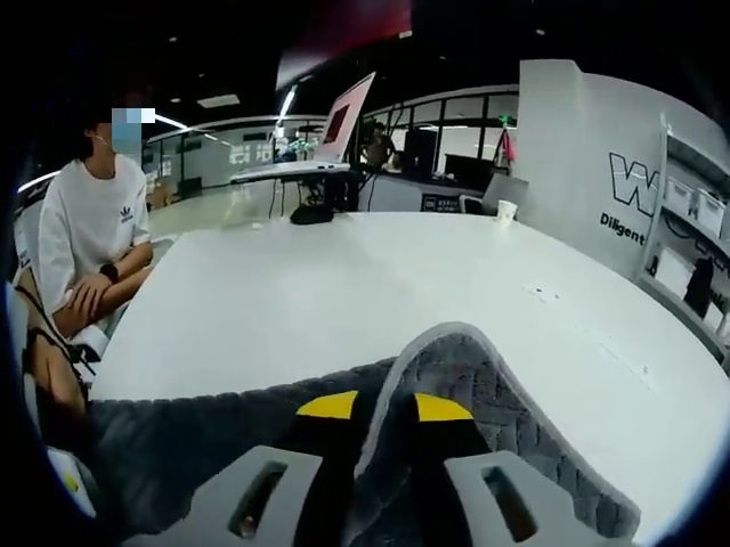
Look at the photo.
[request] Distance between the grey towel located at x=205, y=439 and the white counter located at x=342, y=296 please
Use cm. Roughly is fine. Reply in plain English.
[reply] My estimate is 20 centimeters.
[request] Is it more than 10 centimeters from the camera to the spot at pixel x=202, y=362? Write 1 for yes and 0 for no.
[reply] 1
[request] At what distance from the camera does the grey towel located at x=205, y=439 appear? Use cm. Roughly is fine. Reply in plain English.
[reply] Depth: 10 centimeters.
